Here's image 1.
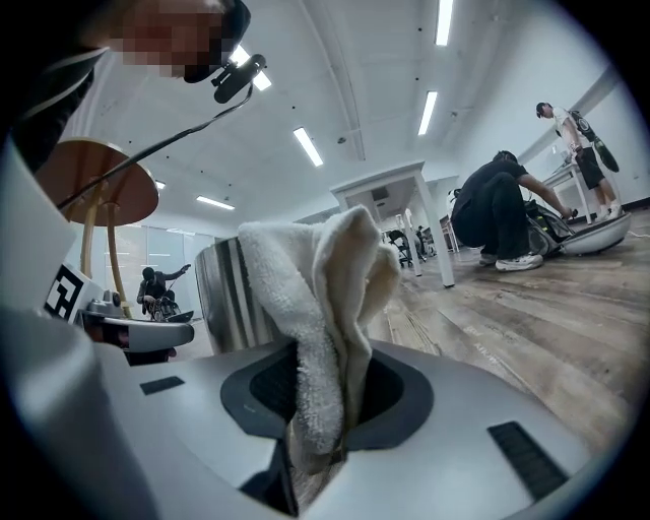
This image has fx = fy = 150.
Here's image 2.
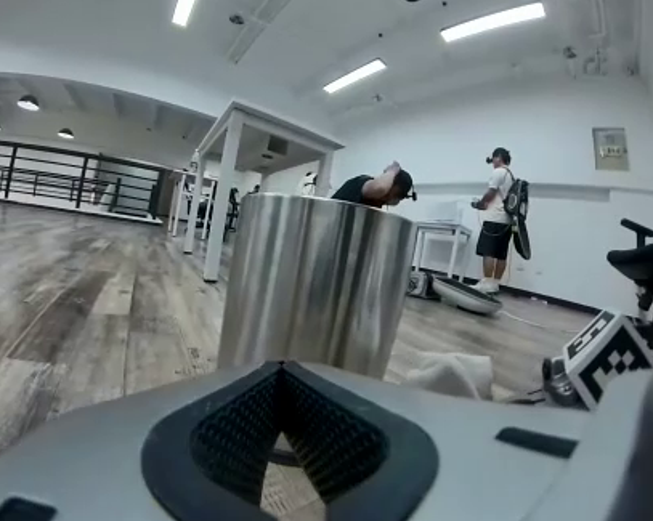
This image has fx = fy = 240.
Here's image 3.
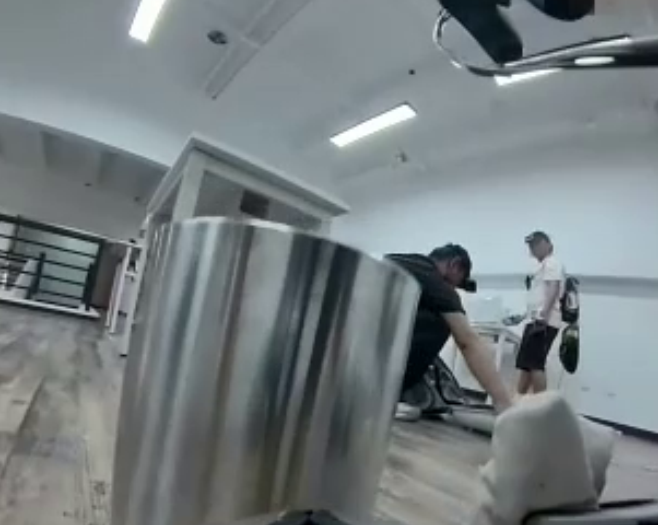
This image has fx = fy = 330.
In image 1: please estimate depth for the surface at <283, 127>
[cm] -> 271
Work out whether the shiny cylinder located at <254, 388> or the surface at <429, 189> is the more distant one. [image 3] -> surface at <429, 189>
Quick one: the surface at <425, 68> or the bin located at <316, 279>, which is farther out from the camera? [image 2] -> surface at <425, 68>
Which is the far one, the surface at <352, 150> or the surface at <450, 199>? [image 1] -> surface at <352, 150>
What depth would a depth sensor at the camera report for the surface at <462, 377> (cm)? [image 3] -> 371
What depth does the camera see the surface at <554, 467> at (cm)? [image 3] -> 16
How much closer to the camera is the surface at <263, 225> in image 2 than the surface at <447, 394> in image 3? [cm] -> 118
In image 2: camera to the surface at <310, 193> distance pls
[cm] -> 407
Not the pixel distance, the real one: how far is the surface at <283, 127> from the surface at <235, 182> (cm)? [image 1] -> 238
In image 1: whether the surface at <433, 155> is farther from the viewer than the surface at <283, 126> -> Yes.
